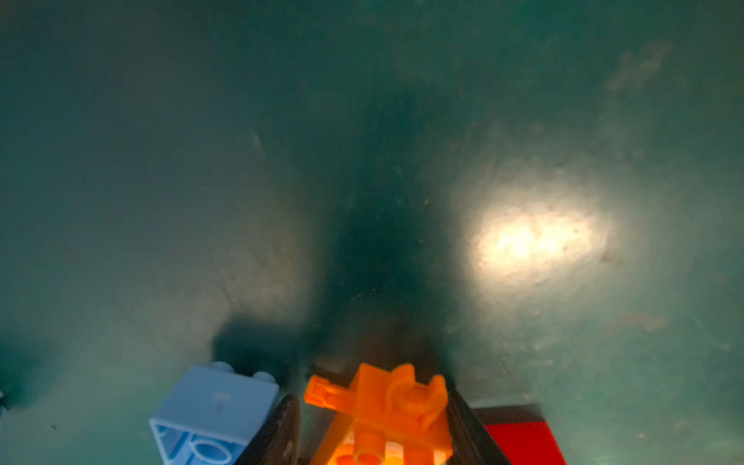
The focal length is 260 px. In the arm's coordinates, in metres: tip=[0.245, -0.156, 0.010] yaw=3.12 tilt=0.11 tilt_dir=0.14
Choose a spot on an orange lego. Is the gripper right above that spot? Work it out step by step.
Orange lego: at (386, 406)
Where the gripper would land: (364, 393)
Error right in the picture ≈ 0.008 m
Error up in the picture ≈ 0.016 m, ignoring height (the point only appears below the landing spot because of the viewpoint)
Picture right, in the arm's axes = (cos(yaw), sin(yaw)) = (cos(3.12), sin(3.12)) = (-1.000, 0.022)
Picture up, in the arm's axes = (-sin(yaw), cos(yaw)) = (-0.022, -1.000)
Move = error right * picture right + error up * picture up = 0.008 * (-1.000, 0.022) + 0.016 * (-0.022, -1.000) = (-0.008, -0.016) m
Target = tip + move = (0.245, -0.156) + (-0.008, -0.016) = (0.237, -0.172) m
Distance to move = sqrt((-0.008)^2 + (-0.016)^2) = 0.018 m
Lined up (within 0.02 m)? 0.018 < 0.02, so yes
